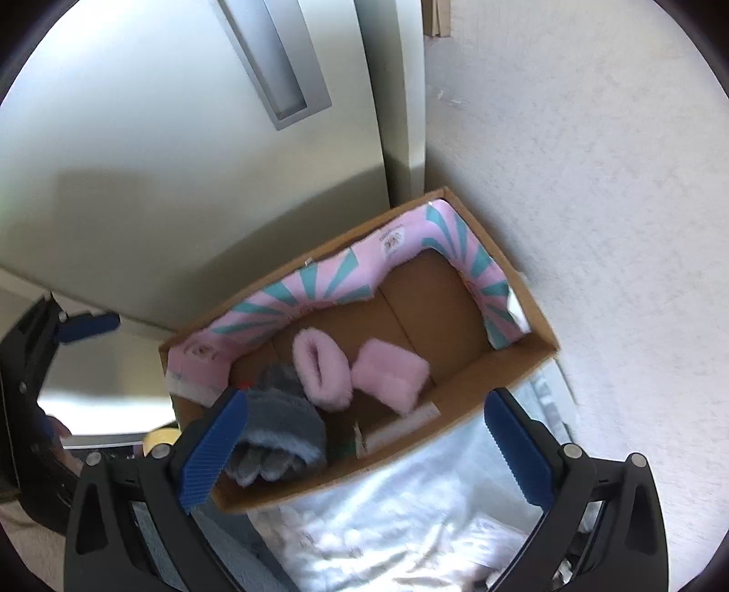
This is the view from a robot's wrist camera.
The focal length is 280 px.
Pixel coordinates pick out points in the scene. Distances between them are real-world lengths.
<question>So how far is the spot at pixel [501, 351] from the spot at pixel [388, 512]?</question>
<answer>224 mm.</answer>
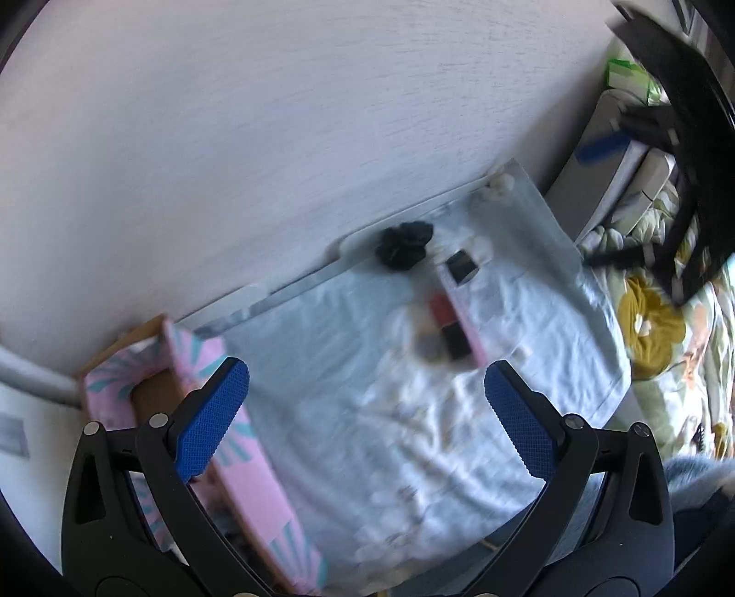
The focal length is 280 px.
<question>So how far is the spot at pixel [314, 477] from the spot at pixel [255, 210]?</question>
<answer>268 mm.</answer>
